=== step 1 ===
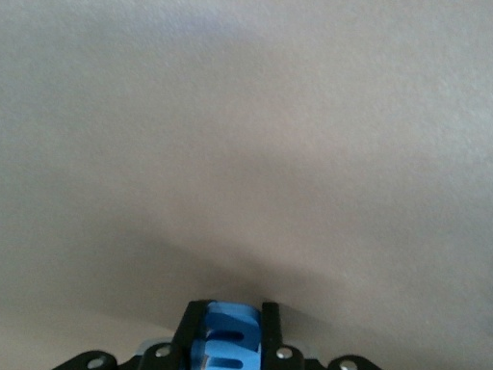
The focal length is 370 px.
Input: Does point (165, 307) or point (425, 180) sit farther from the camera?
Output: point (165, 307)
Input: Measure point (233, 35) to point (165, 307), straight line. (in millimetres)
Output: 113mm
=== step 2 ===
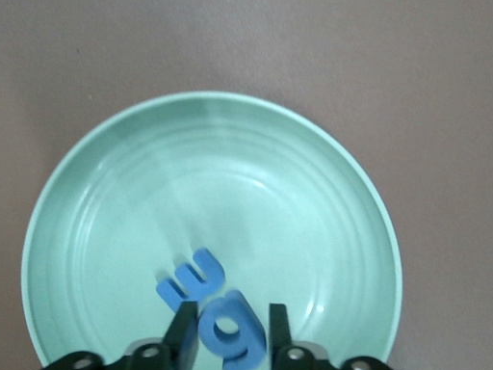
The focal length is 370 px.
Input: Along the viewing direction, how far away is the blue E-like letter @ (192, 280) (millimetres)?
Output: 210mm
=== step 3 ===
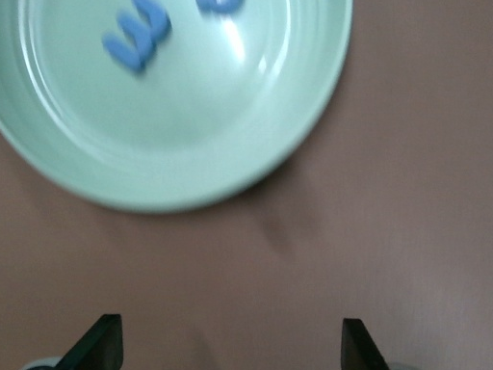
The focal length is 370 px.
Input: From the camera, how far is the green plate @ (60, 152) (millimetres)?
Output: 204mm
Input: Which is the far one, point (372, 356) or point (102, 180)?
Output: point (102, 180)
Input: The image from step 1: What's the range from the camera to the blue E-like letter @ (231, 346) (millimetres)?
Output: 151mm
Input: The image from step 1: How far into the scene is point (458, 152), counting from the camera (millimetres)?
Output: 131mm
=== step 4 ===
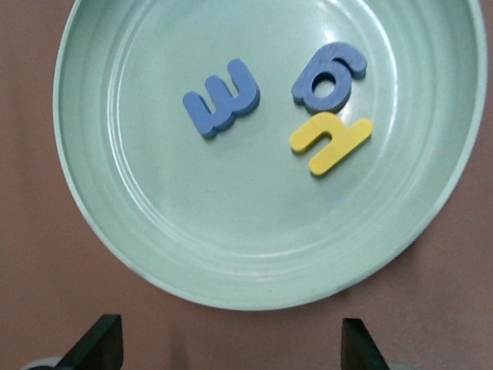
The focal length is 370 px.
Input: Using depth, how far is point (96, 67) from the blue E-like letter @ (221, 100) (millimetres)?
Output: 74mm
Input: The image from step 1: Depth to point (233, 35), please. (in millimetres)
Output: 131mm
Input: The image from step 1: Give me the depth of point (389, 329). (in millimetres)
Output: 152mm
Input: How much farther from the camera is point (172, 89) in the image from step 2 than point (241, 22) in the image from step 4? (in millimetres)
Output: 29mm
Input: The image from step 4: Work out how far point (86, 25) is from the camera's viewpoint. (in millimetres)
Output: 197mm
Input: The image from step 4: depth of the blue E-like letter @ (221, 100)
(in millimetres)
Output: 185mm
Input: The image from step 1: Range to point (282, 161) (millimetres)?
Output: 139mm
